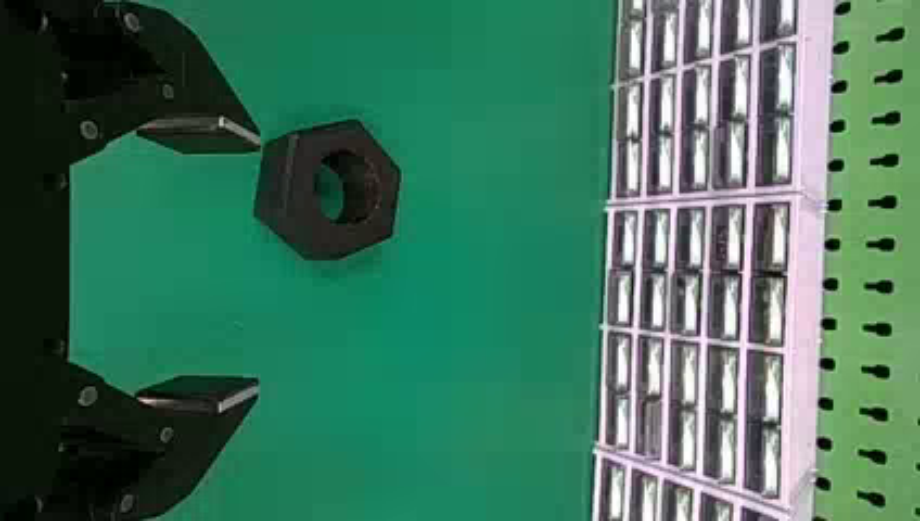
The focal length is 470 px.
I need the width of the black hexagonal nut.
Answer:
9.8 centimetres.
